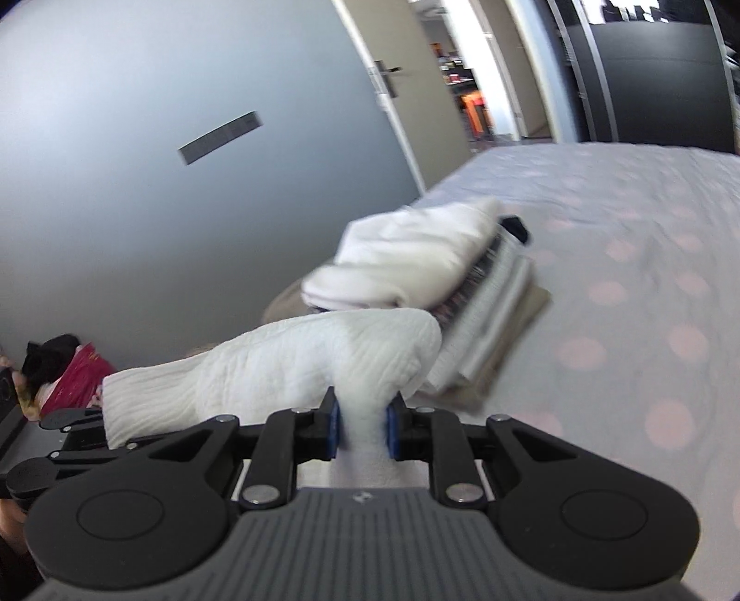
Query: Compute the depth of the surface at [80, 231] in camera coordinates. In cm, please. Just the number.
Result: 109.2
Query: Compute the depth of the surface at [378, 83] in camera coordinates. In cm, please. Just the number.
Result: 174.7
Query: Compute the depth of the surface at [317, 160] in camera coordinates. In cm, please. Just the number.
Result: 175.1
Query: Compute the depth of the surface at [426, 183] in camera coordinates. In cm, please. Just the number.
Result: 211.8
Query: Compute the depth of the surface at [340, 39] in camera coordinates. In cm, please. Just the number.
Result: 158.4
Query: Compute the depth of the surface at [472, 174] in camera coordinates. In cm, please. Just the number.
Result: 118.4
